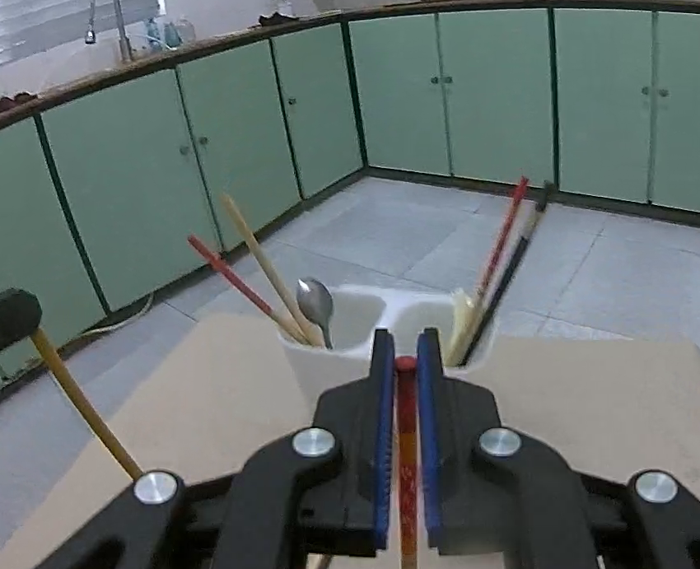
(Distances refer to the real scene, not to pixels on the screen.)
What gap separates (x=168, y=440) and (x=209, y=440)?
45 mm

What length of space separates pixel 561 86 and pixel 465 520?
5.847 feet

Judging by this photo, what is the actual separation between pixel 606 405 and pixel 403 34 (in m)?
1.816

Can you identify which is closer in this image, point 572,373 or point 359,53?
point 572,373

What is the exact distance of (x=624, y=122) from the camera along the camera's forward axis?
1452 mm

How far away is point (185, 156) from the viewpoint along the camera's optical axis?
5.188ft

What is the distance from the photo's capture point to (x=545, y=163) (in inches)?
68.52

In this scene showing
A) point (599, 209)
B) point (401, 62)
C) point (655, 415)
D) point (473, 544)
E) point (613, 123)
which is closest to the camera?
point (473, 544)

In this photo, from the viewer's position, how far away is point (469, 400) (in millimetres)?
100

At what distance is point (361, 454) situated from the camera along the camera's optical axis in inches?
3.31

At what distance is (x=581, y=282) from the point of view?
4.468 ft

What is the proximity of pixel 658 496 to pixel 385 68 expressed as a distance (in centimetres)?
213.8

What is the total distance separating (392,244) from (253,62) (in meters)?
0.842

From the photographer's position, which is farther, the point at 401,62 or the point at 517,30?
the point at 401,62

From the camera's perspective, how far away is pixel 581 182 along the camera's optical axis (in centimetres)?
168.5

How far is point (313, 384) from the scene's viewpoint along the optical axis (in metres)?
0.376

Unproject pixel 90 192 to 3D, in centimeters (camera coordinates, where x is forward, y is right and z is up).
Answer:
(139.2, -80.7, 25.8)

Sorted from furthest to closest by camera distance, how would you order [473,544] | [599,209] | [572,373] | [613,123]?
[599,209] → [613,123] → [572,373] → [473,544]

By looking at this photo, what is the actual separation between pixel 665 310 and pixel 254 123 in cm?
150.8

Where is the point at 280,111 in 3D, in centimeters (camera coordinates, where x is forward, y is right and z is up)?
(185.9, -27.8, 65.9)

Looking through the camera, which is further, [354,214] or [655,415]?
[354,214]

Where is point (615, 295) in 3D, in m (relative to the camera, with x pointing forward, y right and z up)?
(1.277, 0.737, -0.045)

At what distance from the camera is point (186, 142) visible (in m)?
1.573
